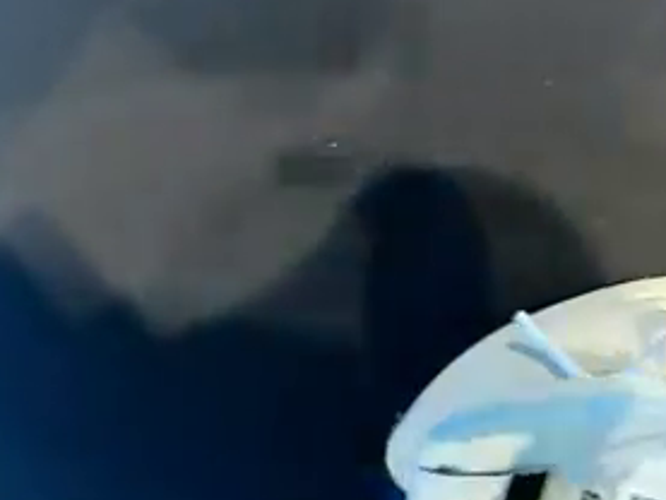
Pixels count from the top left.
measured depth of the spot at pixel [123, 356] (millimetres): 167
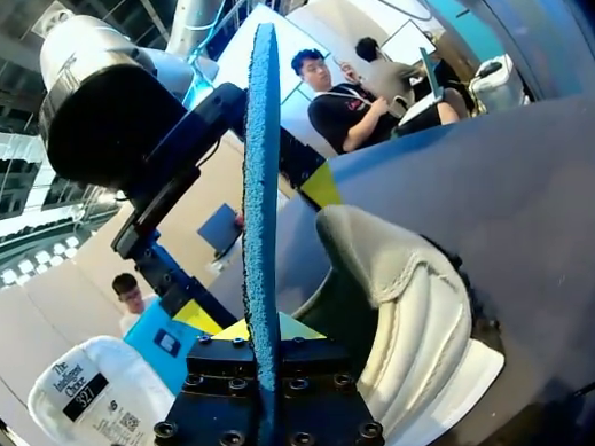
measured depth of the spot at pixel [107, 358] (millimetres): 86
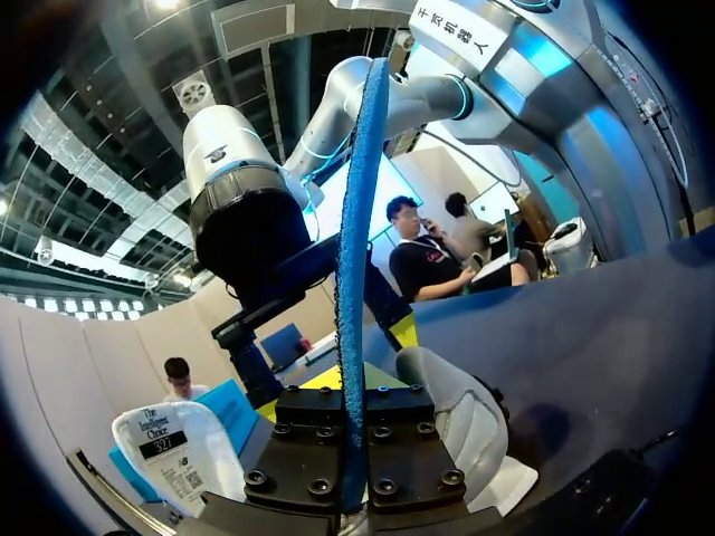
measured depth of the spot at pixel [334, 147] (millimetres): 507
